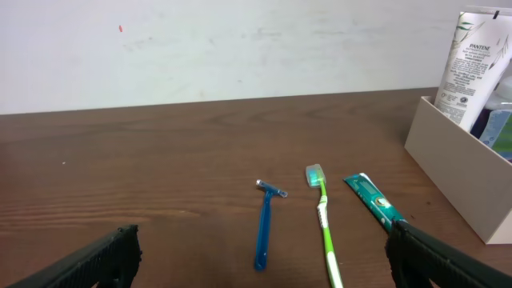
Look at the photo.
> Would the teal toothpaste tube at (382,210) have to move leftward in the picture to reach its centre?
yes
> Would the teal toothpaste tube be on the right or left hand side of a person facing the camera head-on?
left
